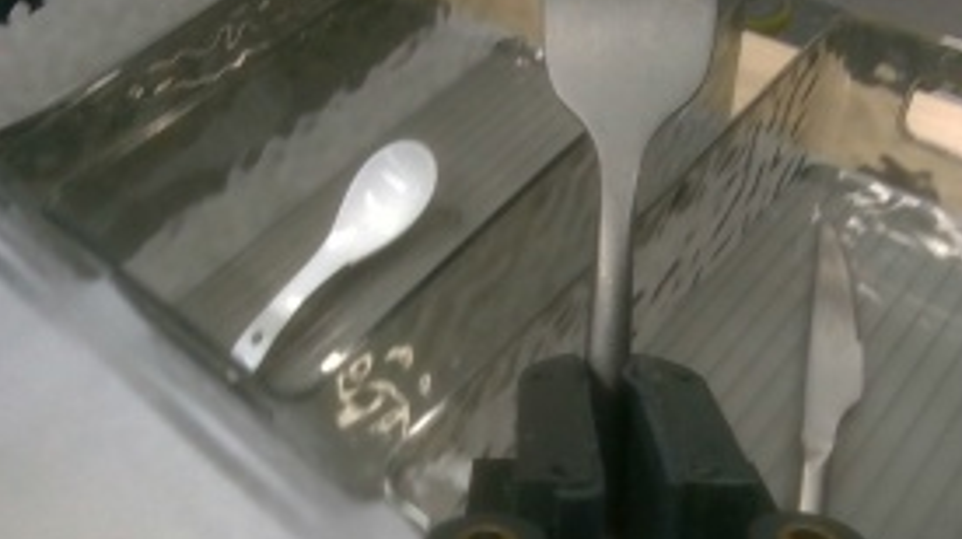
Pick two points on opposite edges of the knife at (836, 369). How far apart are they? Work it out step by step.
Actual size ≈ 2.1 cm
Edges: (805, 368), (861, 371)
Apparent size = √((861 - 805)² + (371 - 368)²) = 56 px
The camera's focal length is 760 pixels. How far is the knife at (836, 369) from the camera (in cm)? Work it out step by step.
Depth = focal length · actual size / apparent size = 760 · 2.1 / 56 = 28.5 cm
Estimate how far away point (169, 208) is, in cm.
33.0
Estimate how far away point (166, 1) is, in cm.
47.4
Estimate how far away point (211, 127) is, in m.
0.33
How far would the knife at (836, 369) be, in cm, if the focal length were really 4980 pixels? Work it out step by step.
Depth = focal length · actual size / apparent size = 4980 · 2.1 / 56 = 186.8 cm
